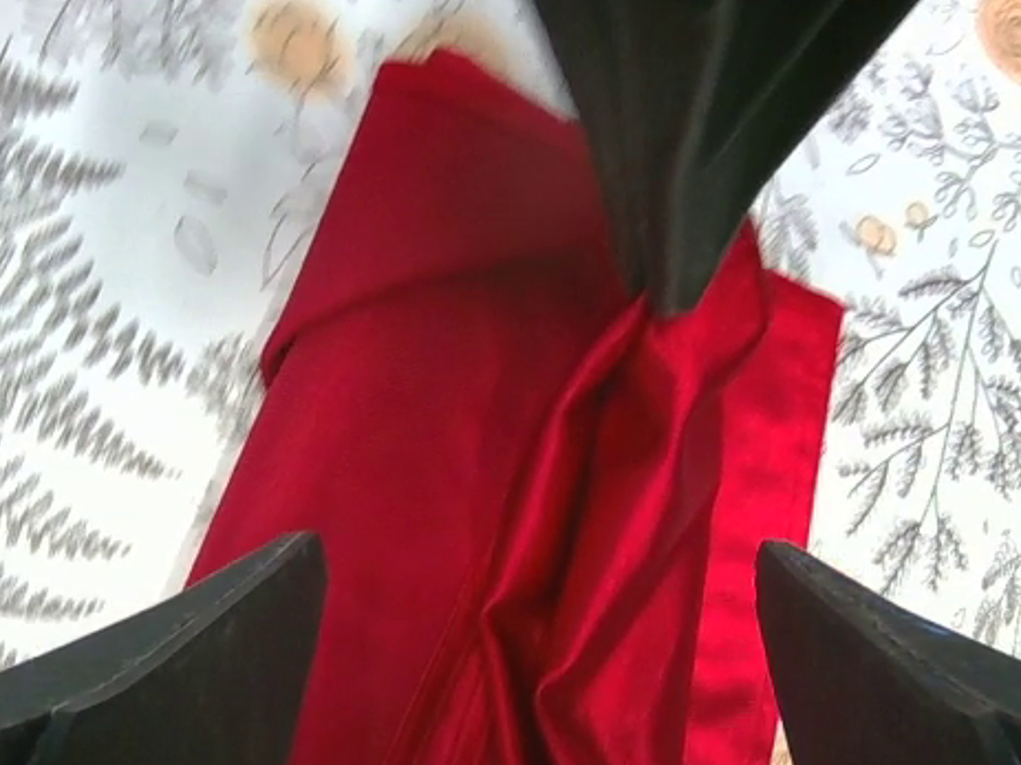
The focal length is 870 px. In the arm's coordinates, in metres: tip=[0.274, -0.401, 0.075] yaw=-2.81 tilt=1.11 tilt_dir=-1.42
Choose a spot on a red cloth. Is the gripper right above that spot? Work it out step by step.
Red cloth: pixel (541, 472)
Spot straight below the gripper: (464, 574)
Gap right in the picture ≈ 0.015 m
Gap up in the picture ≈ 0.022 m
Picture right, in the arm's axes = (cos(yaw), sin(yaw)) = (cos(-2.81), sin(-2.81)) = (-0.946, -0.326)
Picture up, in the arm's axes = (-sin(yaw), cos(yaw)) = (0.326, -0.946)
Move = gap right · picture right + gap up · picture up = 0.015 · (-0.946, -0.326) + 0.022 · (0.326, -0.946) = (-0.007, -0.026) m
Target = tip + move = (0.274, -0.401) + (-0.007, -0.026) = (0.267, -0.427) m
Distance to move = √((-0.007)² + (-0.026)²) = 0.027 m
Lined up (within 0.02 m)? 0.027 ≥ 0.02, so no
